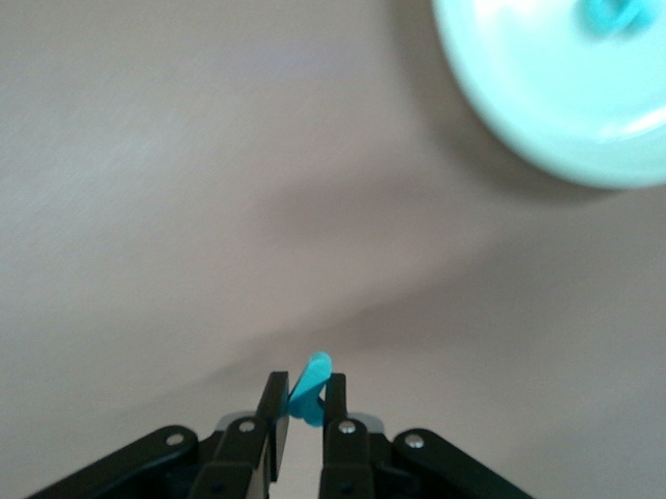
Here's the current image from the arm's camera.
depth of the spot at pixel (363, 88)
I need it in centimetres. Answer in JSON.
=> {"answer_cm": 19.2}
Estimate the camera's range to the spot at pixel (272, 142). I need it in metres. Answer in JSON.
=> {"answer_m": 0.194}
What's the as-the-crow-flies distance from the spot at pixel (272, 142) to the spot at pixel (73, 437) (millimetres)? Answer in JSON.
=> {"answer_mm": 191}
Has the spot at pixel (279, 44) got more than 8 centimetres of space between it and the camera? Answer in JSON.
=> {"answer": true}
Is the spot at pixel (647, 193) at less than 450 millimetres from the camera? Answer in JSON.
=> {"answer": true}
